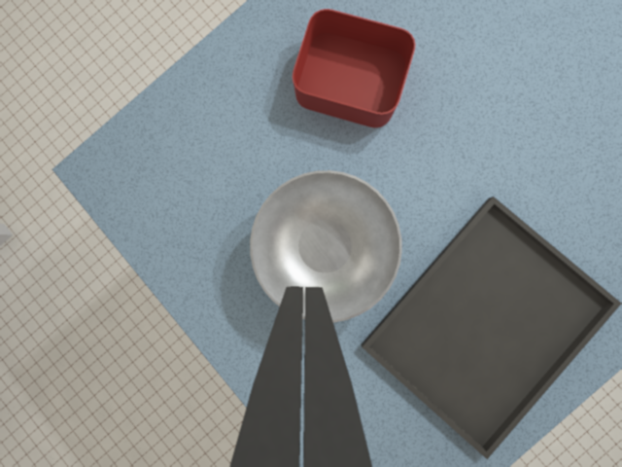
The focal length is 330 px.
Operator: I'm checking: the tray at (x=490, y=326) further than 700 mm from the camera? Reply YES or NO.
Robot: NO.
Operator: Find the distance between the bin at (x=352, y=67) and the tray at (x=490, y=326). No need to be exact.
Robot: 432 mm.
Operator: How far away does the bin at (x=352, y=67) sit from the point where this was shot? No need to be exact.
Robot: 493 mm.
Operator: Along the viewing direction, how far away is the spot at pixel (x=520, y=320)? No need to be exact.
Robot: 466 mm.
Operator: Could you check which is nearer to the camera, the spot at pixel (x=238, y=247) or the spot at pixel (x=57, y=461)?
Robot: The spot at pixel (x=238, y=247).
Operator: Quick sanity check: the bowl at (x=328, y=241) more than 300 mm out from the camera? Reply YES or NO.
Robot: YES.
